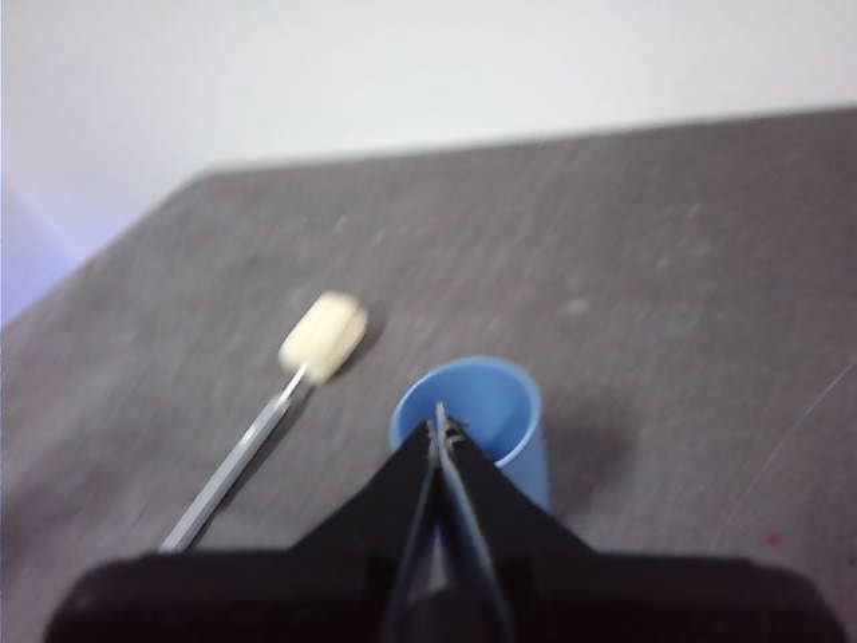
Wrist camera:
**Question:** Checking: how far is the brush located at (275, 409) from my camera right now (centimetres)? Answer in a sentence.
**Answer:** The photo places the brush located at (275, 409) at a depth of 52.8 cm.

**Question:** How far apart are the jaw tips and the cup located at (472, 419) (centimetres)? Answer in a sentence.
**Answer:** From the fingertips, the distance to the cup located at (472, 419) comes to 25.3 cm.

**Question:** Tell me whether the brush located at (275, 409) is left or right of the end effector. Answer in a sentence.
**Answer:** With respect to the fingers, the brush located at (275, 409) is located on the left.

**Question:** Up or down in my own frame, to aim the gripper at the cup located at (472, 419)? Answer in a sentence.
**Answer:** To aim directly at the cup located at (472, 419), the end effector must shift, in its own frame, down.

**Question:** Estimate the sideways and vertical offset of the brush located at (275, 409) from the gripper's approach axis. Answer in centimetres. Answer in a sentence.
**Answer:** In gripper coordinates, pointing the fingers straight at the brush located at (275, 409) calls for a shift of 14.3 cm to the left and 19.2 cm down.

